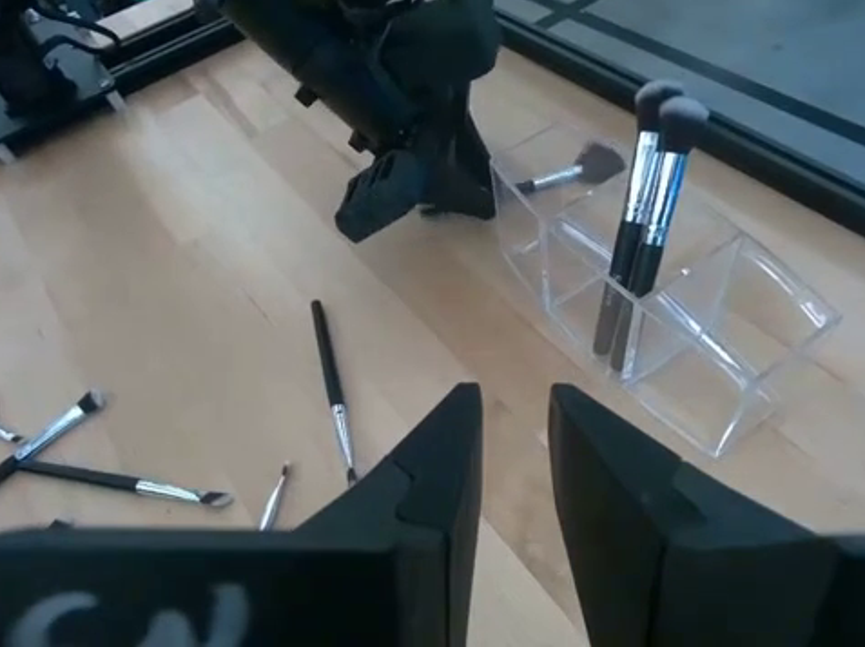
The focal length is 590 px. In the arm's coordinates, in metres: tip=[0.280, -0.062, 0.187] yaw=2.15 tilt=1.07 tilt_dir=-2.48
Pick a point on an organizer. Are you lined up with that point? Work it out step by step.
Organizer: at (682, 321)
Where the gripper would land if it went straight down: (558, 641)
Error right in the picture: about 0.087 m
Error up in the picture: about 0.159 m
Picture right, in the arm's axes = (cos(yaw), sin(yaw)) = (cos(2.15), sin(2.15)) = (-0.547, 0.837)
Picture up, in the arm's axes = (-sin(yaw), cos(yaw)) = (-0.837, -0.547)
Move = error right * picture right + error up * picture up = 0.087 * (-0.547, 0.837) + 0.159 * (-0.837, -0.547) = (-0.181, -0.014) m
Goal = tip + move = (0.280, -0.062) + (-0.181, -0.014) = (0.099, -0.076) m
Distance to move = sqrt((-0.181)^2 + (-0.014)^2) = 0.182 m
Lined up (within 0.02 m)? 0.182 >= 0.02, so no
